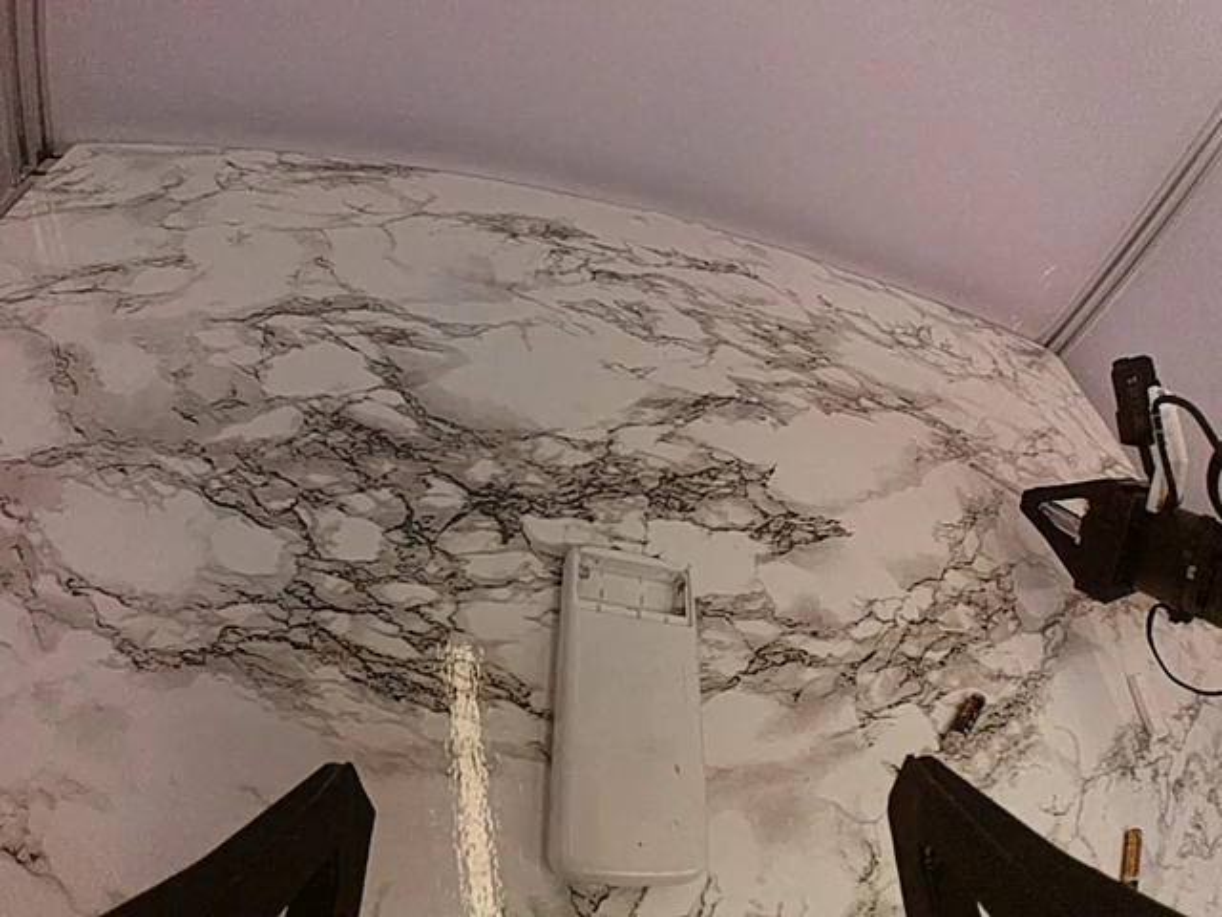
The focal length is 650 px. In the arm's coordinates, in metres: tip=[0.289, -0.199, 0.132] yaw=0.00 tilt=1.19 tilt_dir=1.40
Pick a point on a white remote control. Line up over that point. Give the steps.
White remote control: pixel (631, 826)
Spot straight below the gripper: (491, 877)
Offset right in the image ~ 0.044 m
Offset up in the image ~ 0.021 m
Image right, in the arm's axes = (cos(yaw), sin(yaw)) = (cos(0.00), sin(0.00)) = (1.000, 0.000)
Image up, in the arm's axes = (-sin(yaw), cos(yaw)) = (0.000, 1.000)
Move = offset right * image right + offset up * image up = 0.044 * (1.000, 0.000) + 0.021 * (0.000, 1.000) = (0.044, 0.021) m
New position = tip + move = (0.289, -0.199) + (0.044, 0.021) = (0.333, -0.178) m
Distance to move = sqrt(0.044**2 + 0.021**2) = 0.049 m
Lined up to begin with (within 0.02 m)? 0.049 >= 0.02, so no
